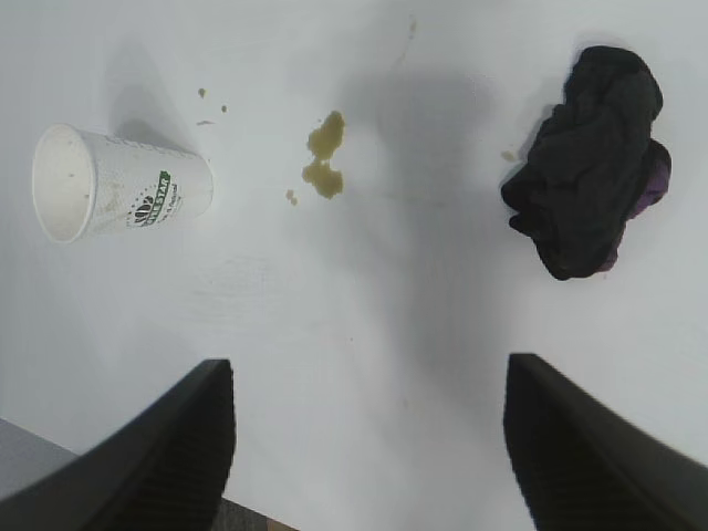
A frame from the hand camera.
closer to camera (the spot at pixel [164, 113] vs the spot at pixel [147, 149])	The spot at pixel [147, 149].
lens-to-spot at pixel [168, 357] distance	52.5 cm.
the spot at pixel [675, 257] depth from viewpoint	29.1 cm.
